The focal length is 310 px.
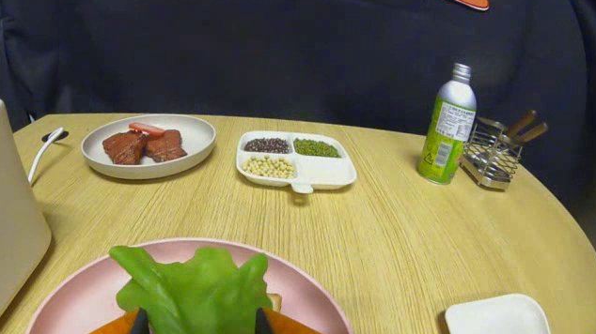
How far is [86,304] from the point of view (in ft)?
0.493

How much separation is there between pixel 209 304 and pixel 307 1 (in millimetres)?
678

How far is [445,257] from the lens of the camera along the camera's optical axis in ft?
0.972

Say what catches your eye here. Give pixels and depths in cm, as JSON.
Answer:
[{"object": "pink plate", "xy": [62, 309], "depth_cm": 13.4}, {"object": "leafy greens", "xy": [198, 328], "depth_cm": 12.7}]

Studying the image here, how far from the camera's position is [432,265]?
28.1 cm

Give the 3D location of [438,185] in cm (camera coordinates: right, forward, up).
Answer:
(23.1, 46.2, -2.8)

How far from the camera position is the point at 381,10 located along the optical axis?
0.598 metres

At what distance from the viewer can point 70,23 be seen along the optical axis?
583 millimetres

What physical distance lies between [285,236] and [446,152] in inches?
11.77

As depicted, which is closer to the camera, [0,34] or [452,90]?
[452,90]

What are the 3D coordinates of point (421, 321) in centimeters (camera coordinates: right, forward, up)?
(11.3, 21.0, -13.6)

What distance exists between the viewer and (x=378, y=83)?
27.17 inches

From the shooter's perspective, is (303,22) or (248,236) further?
(303,22)

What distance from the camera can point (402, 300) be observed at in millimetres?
232

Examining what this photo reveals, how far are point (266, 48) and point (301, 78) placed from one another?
110mm

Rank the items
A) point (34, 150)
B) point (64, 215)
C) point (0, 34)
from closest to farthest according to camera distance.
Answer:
1. point (64, 215)
2. point (34, 150)
3. point (0, 34)

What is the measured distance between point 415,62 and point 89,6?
2.699ft

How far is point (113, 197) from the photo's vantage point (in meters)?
0.310
